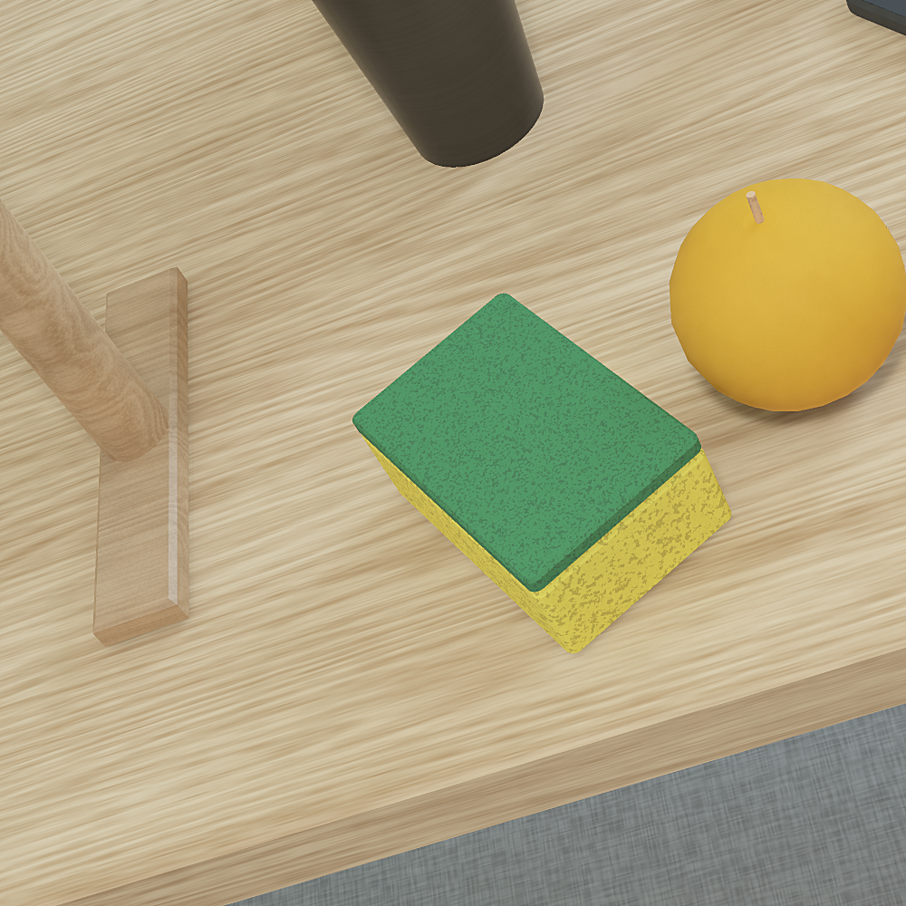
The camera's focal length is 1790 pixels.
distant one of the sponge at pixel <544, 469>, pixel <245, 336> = pixel <245, 336>
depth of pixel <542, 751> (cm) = 49.1
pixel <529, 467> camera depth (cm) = 50.2
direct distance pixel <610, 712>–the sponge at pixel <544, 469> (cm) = 6.9
